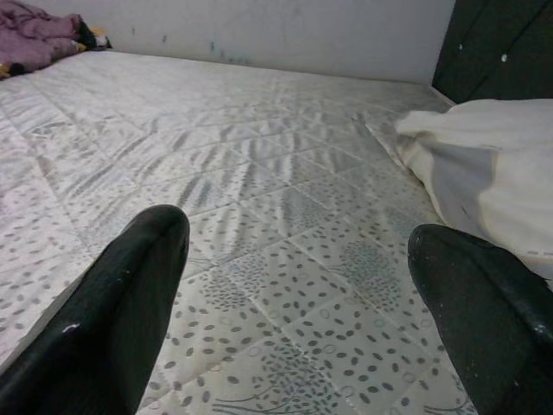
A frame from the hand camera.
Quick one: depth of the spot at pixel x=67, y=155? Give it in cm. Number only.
56.9
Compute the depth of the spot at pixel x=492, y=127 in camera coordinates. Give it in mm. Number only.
462
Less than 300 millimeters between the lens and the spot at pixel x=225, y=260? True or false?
false
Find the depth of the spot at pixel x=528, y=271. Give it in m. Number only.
0.070
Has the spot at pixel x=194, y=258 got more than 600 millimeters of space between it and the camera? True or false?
false
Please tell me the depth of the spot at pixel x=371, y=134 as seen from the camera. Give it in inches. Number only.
31.5
